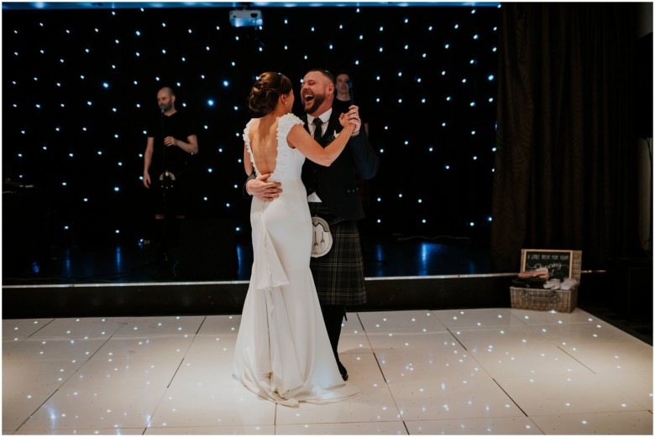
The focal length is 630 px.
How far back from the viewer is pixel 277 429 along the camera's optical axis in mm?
2449

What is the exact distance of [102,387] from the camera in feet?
9.66

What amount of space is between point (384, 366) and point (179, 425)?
3.71 feet

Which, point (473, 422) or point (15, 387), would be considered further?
point (15, 387)

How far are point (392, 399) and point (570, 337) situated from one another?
147cm

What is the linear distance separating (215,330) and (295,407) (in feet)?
4.61

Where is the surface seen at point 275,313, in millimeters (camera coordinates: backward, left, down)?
(-2773, 230, 416)

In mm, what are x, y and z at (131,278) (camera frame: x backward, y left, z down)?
(-4879, 1511, 466)

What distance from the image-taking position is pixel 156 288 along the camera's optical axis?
441cm

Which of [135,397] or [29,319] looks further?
[29,319]

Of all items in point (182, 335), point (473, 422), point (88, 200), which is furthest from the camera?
point (88, 200)

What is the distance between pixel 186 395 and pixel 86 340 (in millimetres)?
1239

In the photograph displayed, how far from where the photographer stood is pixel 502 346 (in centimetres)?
353

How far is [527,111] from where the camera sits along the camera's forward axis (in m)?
4.56

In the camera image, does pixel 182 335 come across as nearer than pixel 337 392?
No

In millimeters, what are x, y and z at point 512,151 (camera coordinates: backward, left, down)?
(-4602, -1346, -488)

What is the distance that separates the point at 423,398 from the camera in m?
2.75

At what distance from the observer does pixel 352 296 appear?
2928 millimetres

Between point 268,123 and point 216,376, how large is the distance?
49.2 inches

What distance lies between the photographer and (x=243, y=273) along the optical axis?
4.98 metres

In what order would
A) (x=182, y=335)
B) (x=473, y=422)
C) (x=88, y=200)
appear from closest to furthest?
(x=473, y=422)
(x=182, y=335)
(x=88, y=200)

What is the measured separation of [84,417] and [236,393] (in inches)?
25.0

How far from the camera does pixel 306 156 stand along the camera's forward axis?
2.71 meters
